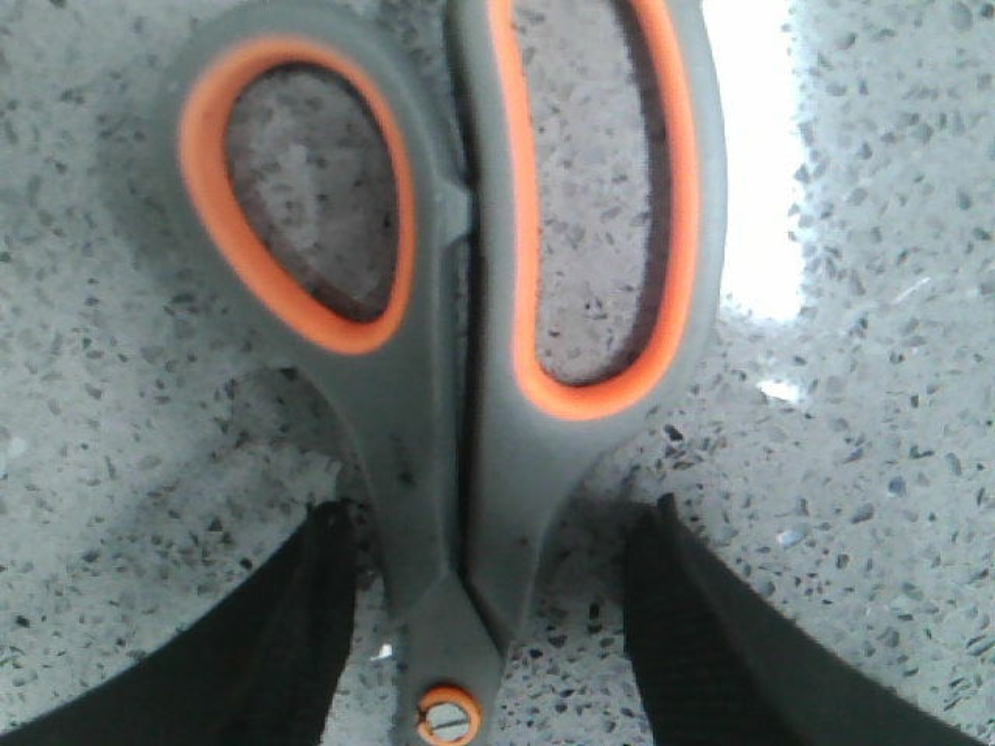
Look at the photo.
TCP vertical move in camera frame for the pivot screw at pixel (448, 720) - down
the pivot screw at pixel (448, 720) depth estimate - 12.6 centimetres
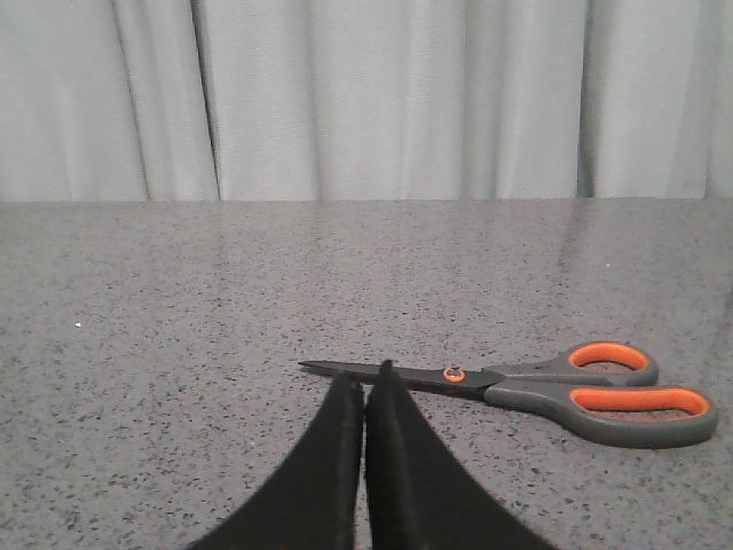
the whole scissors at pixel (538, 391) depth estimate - 27.3 centimetres
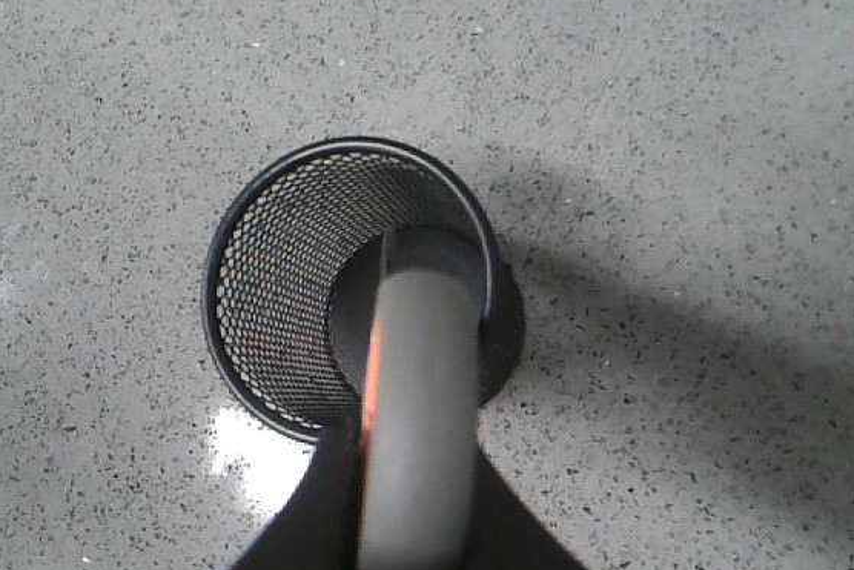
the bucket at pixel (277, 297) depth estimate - 26.0 centimetres
